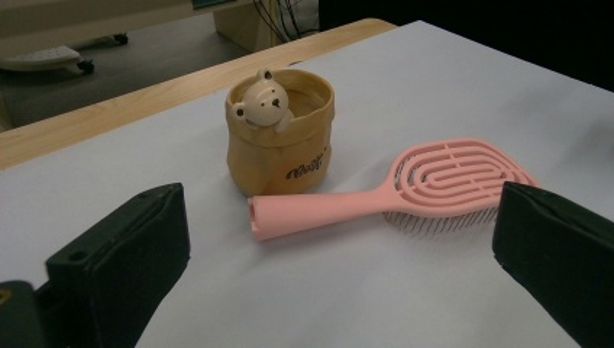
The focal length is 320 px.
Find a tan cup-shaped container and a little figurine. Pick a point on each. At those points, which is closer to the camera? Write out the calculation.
Tan cup-shaped container: pixel (278, 161), depth ≈ 21.6 cm
Little figurine: pixel (262, 110), depth ≈ 18.0 cm
Depths: 18.0 < 21.6
Closer: little figurine
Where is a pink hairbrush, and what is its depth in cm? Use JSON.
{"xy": [440, 187], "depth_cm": 22.8}
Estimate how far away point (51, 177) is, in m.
0.26
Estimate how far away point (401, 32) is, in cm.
51.0
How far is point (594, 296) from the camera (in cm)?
6.3
